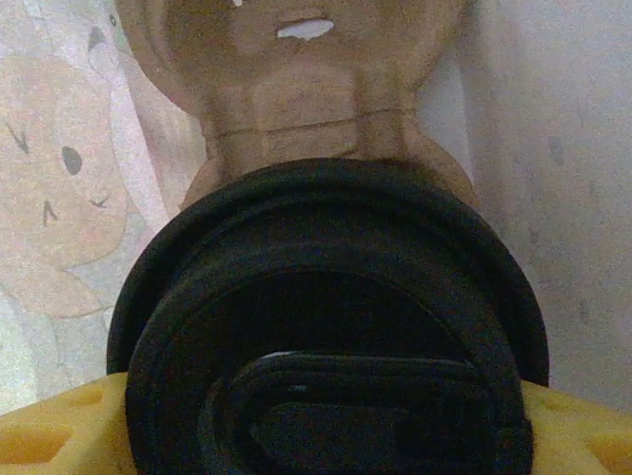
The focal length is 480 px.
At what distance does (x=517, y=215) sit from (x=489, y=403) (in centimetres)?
13.7

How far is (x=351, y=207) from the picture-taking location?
0.08m

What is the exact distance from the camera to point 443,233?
0.281 feet

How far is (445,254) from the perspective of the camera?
83 mm

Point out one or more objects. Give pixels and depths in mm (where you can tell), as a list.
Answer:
- paper bag [29,185]
- brown pulp cup carrier [296,63]
- takeout coffee [326,354]: 77 mm

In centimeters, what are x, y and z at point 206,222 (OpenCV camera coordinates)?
(-1.9, -0.3, 8.5)

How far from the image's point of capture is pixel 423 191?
8.3 centimetres

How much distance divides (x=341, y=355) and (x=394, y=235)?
21 mm

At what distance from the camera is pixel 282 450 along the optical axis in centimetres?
8.1

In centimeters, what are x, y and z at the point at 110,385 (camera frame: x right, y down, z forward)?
(-3.7, 2.7, 8.6)

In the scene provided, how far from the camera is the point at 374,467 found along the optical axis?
8.0cm

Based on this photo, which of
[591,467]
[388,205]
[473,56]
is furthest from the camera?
[473,56]

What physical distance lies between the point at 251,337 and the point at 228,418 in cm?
1.4

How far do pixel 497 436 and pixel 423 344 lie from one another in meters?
0.02

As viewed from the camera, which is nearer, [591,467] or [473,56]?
[591,467]

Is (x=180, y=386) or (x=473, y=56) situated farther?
(x=473, y=56)

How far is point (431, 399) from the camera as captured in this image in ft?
0.25

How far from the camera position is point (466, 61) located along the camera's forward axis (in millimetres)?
179
